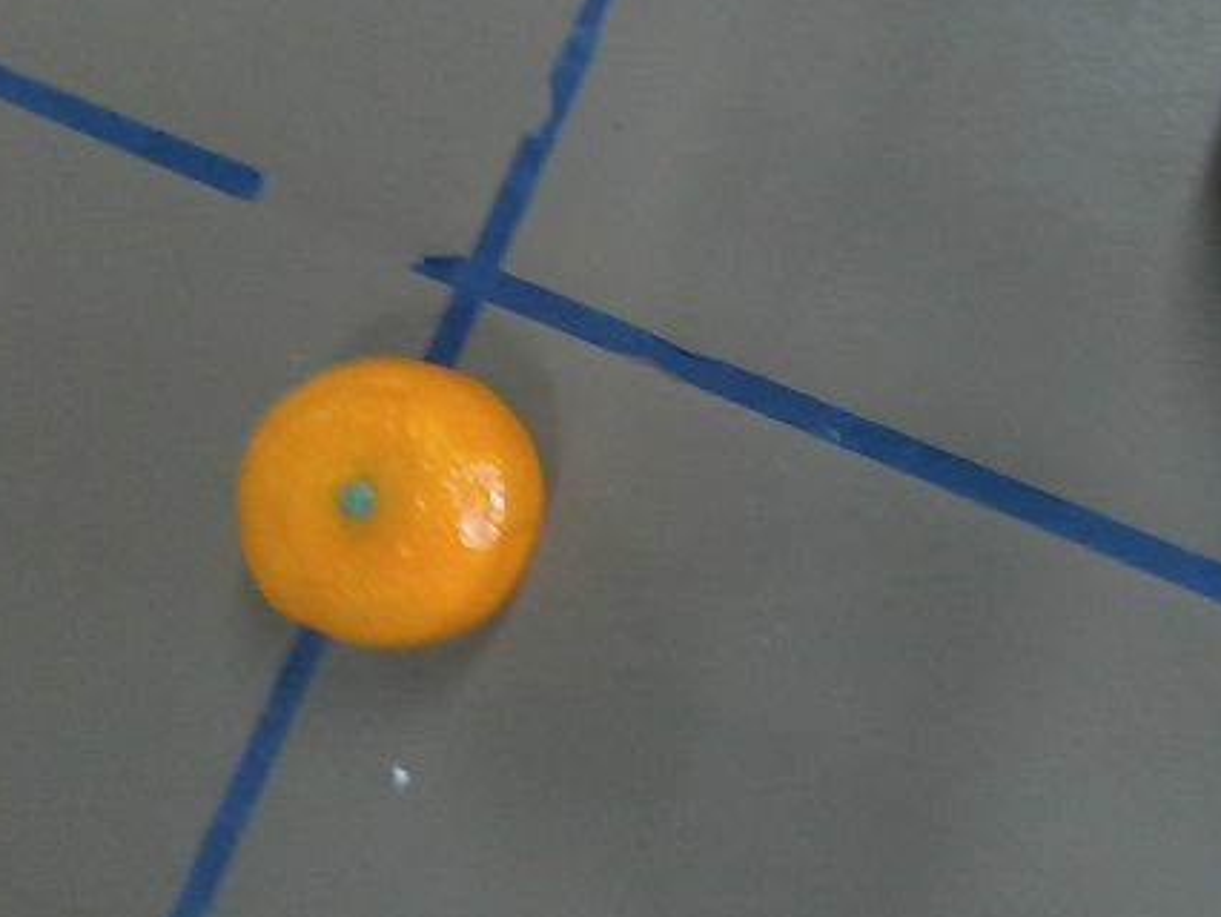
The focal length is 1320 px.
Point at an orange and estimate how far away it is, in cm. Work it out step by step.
Pixel: (394, 479)
Endpoints: (239, 502), (543, 502)
Apparent size = 543 - 239 = 304 px
True size ~ 7.4 cm
Distance = focal length * true size / apparent size = 1320 * 7.4 / 304 = 32.1 cm
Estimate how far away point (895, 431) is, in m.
0.37
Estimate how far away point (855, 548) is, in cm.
36.1
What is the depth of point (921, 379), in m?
0.37
